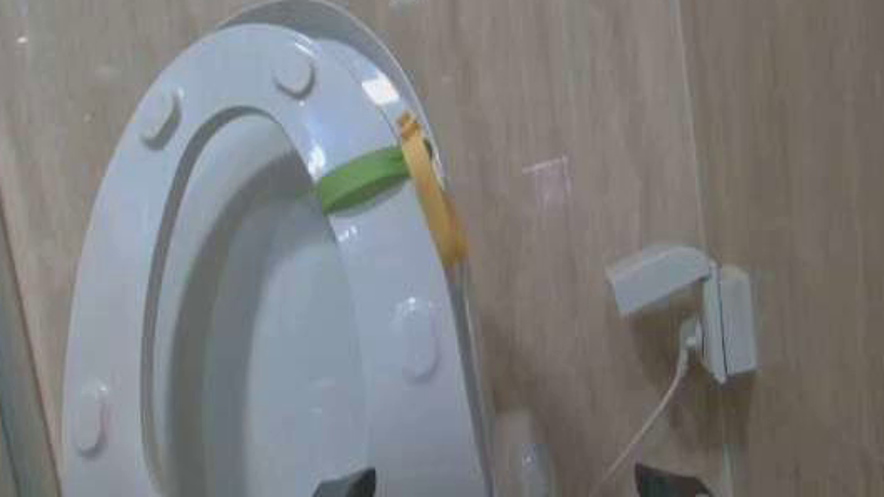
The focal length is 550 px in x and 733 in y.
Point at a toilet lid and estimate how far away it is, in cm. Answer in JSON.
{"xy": [261, 336], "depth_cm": 56.0}
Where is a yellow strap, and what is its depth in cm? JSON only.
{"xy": [446, 230], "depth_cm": 44.4}
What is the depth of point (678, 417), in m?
0.794
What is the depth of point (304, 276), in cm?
55.4
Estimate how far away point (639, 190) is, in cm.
80.0
